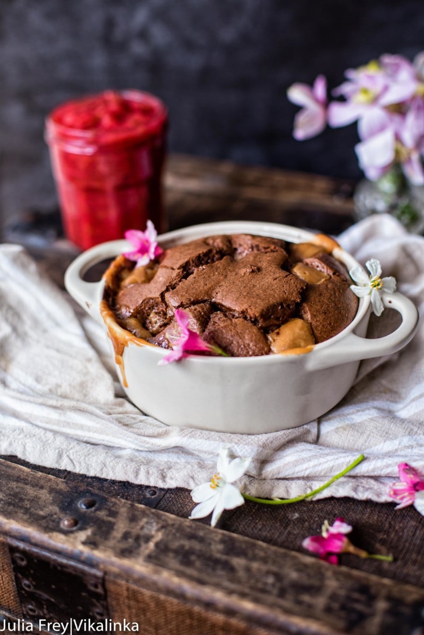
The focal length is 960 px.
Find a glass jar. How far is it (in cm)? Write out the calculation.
Location: (108, 164)
Edges: (102, 241), (114, 91)
Span in pixels = √((114 - 102)² + (241 - 91)²) = 150 px
Actual span ≈ 10.9 cm
Depth = focal length · actual span / span in pixels = 960 · 10.9 / 150 = 69.8 cm
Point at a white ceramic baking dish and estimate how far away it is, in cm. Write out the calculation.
Location: (238, 377)
Edges: (70, 292), (403, 346)
Span in pixels = √((403 - 70)² + (346 - 292)²) = 337 px
Actual span ≈ 18.0 cm
Depth = focal length · actual span / span in pixels = 960 · 18.0 / 337 = 51.3 cm
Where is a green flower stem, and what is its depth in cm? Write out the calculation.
Location: (309, 493)
Edges: (246, 499), (363, 457)
Span in pixels = √((363 - 246)² + (499 - 457)²) = 124 px
Actual span ≈ 6.4 cm
Depth = focal length · actual span / span in pixels = 960 · 6.4 / 124 = 49.5 cm
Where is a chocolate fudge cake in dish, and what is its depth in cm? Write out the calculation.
Location: (236, 295)
Edges: (106, 292), (356, 296)
Span in pixels = √((356 - 106)² + (296 - 292)²) = 250 px
Actual span ≈ 13.8 cm
Depth = focal length · actual span / span in pixels = 960 · 13.8 / 250 = 53.0 cm
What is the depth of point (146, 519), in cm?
47.8
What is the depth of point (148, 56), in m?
0.908
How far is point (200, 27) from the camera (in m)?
0.864
